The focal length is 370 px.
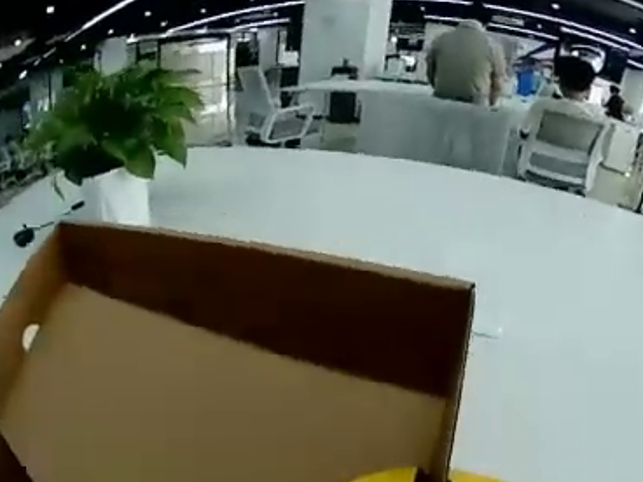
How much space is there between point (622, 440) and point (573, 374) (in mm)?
93

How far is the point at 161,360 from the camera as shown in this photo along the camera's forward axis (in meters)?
0.171

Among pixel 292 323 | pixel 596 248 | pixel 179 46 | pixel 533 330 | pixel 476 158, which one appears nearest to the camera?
pixel 292 323

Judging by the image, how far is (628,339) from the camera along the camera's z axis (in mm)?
322

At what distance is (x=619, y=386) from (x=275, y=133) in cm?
263.2

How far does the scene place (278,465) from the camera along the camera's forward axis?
0.128m

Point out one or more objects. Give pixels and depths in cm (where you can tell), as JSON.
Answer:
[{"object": "potted plant", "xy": [116, 133]}, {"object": "table", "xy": [635, 404], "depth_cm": 24.0}]

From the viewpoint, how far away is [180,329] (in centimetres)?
18.2

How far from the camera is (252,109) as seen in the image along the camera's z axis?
2.626 metres

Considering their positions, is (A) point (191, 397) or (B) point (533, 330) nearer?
(A) point (191, 397)

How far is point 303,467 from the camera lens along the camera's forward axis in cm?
12.5

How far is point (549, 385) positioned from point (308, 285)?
0.287 m

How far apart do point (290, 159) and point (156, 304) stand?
84.2cm

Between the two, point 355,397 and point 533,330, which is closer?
point 355,397

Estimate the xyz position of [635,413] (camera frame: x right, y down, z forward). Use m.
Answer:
(0.299, 0.161, 0.231)

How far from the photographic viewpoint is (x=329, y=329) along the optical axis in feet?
0.504

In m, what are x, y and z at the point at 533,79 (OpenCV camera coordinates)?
(2.646, -2.343, 4.064)

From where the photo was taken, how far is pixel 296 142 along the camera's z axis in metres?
2.745
